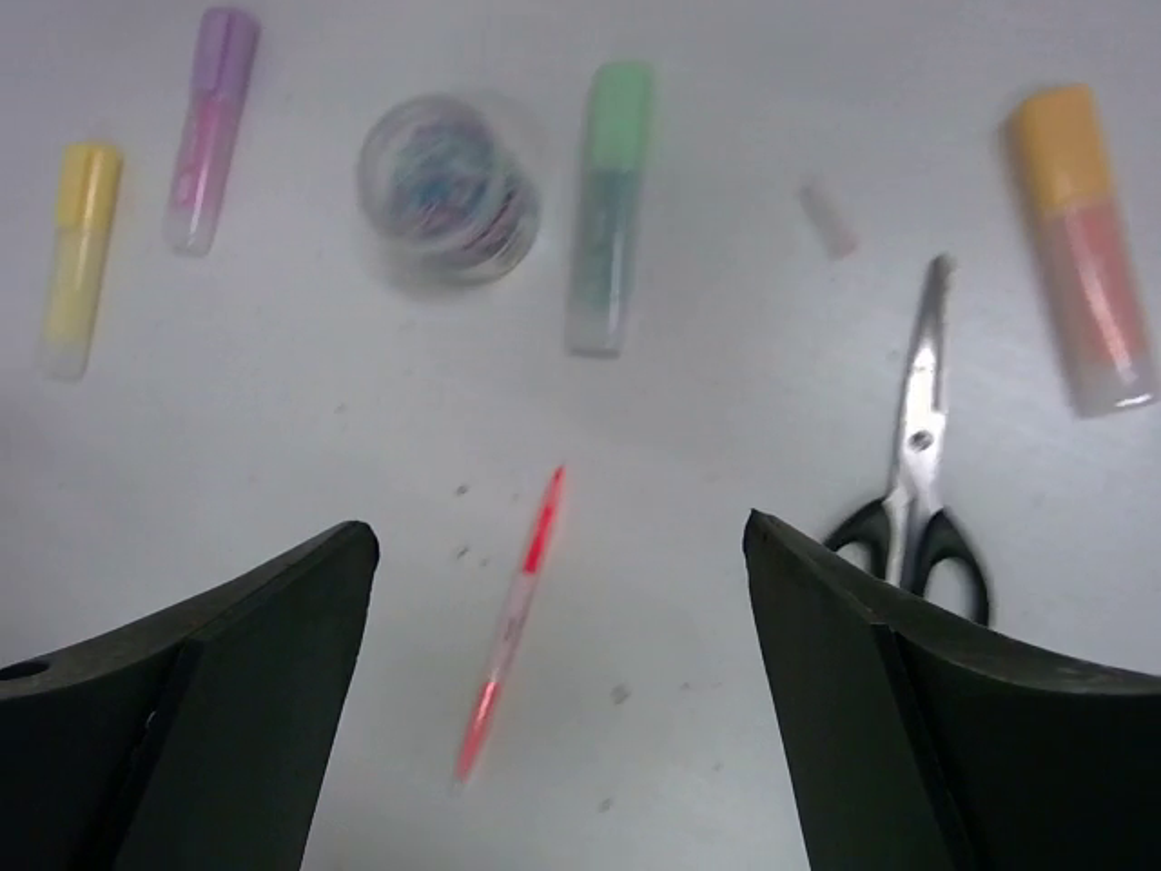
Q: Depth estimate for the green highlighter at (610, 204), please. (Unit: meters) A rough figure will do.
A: Around 0.29 m
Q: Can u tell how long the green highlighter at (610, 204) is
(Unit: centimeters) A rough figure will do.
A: Around 12 cm
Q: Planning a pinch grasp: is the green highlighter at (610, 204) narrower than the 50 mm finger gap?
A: Yes
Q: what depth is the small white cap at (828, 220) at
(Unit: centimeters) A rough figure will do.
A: Around 28 cm
